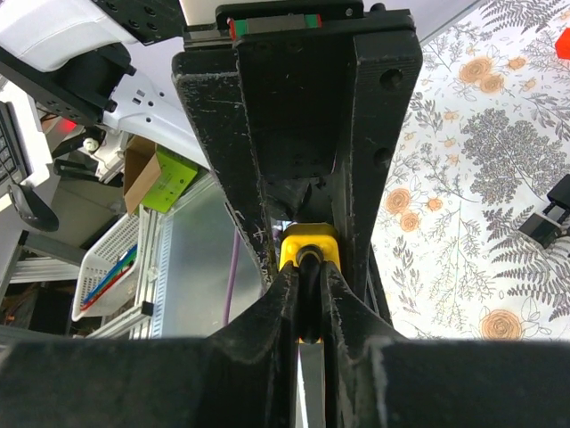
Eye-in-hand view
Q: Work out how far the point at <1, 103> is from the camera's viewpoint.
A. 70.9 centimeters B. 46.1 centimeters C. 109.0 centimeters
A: A
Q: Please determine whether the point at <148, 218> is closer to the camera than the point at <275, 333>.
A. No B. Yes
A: A
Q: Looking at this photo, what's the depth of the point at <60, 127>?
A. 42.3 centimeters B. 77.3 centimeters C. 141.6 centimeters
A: B
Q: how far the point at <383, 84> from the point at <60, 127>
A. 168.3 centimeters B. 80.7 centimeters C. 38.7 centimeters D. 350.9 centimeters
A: B
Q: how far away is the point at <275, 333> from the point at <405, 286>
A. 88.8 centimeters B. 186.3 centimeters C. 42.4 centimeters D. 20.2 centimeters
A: C
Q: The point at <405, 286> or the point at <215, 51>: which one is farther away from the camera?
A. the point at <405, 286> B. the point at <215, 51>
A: A
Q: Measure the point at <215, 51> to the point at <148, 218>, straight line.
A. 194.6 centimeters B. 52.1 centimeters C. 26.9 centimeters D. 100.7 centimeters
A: D
